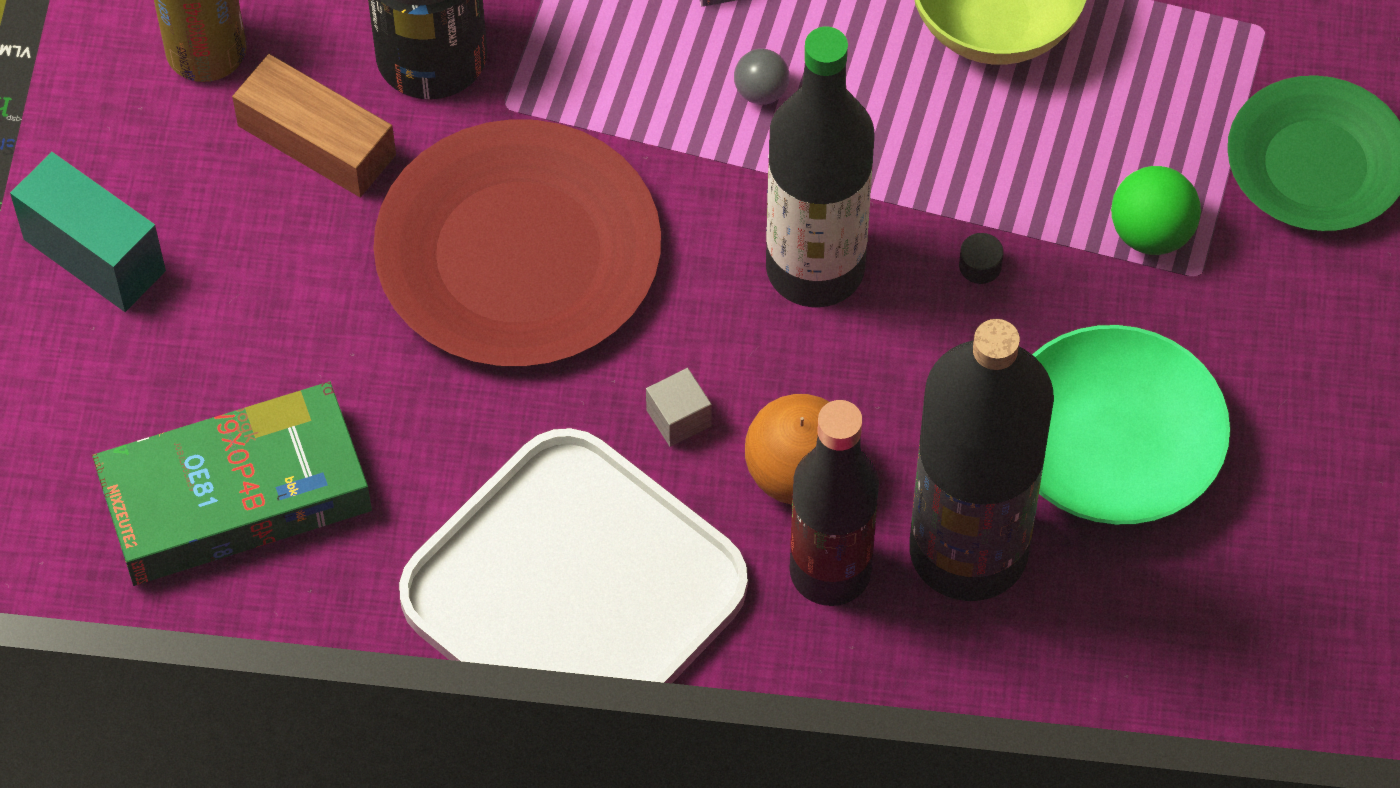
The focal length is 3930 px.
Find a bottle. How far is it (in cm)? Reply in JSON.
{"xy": [819, 181], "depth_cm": 282.0}
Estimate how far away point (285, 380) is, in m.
2.95
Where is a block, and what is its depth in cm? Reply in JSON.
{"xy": [88, 231], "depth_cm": 293.2}
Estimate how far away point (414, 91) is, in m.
3.06
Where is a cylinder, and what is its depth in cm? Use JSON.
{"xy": [981, 258], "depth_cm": 297.3}
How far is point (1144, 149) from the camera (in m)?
3.04
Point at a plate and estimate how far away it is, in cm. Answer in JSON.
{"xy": [1317, 153], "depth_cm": 303.9}
